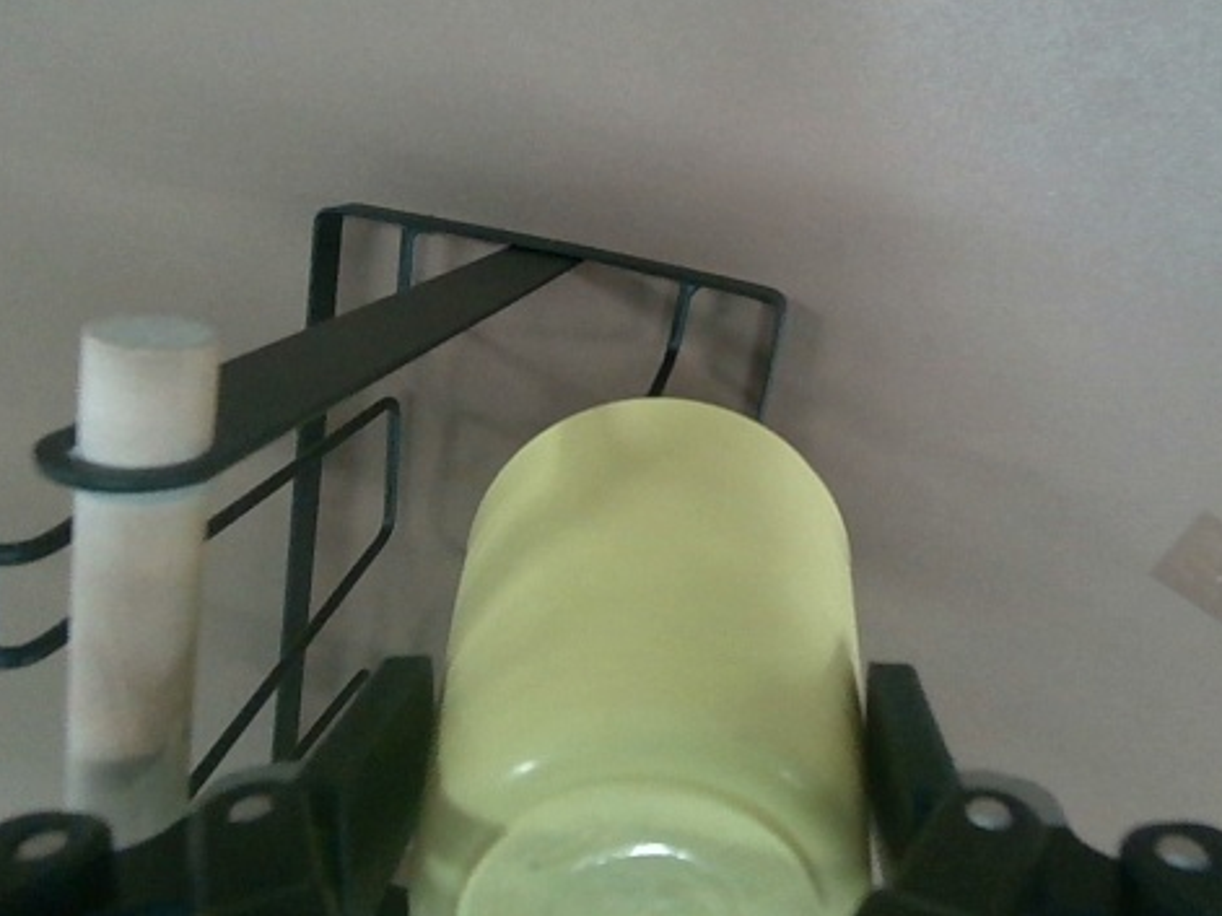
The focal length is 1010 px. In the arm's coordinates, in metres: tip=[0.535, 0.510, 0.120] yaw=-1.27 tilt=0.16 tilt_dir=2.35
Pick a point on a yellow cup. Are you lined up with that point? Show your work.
Yellow cup: at (652, 611)
Going straight down, the gripper lands at: (656, 706)
Gap right in the image: about 0.005 m
Gap up in the image: about 0.031 m
Image right, in the arm's axes = (cos(yaw), sin(yaw)) = (cos(-1.27), sin(-1.27)) = (0.296, -0.955)
Image up, in the arm's axes = (-sin(yaw), cos(yaw)) = (0.955, 0.296)
Move = gap right * image right + gap up * image up = 0.005 * (0.296, -0.955) + 0.031 * (0.955, 0.296) = (0.031, 0.004) m
Goal = tip + move = (0.535, 0.510) + (0.031, 0.004) = (0.566, 0.514) m
Length of the move = sqrt(0.031^2 + 0.004^2) = 0.031 m
Lined up (within 0.02 m)? 0.031 >= 0.02, so no
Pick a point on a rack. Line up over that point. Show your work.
Rack: at (538, 271)
Going straight down, the gripper lands at: (656, 706)
Gap right in the image: about -0.047 m
Gap up in the image: about 0.060 m
Image right, in the arm's axes = (cos(yaw), sin(yaw)) = (cos(-1.27), sin(-1.27)) = (0.296, -0.955)
Image up, in the arm's axes = (-sin(yaw), cos(yaw)) = (0.955, 0.296)
Move = gap right * image right + gap up * image up = -0.047 * (0.296, -0.955) + 0.060 * (0.955, 0.296) = (0.043, 0.063) m
Goal = tip + move = (0.535, 0.510) + (0.043, 0.063) = (0.578, 0.573) m
Length of the move = sqrt(0.043^2 + 0.063^2) = 0.076 m
Lined up already (within 0.02 m)? 0.076 >= 0.02, so no
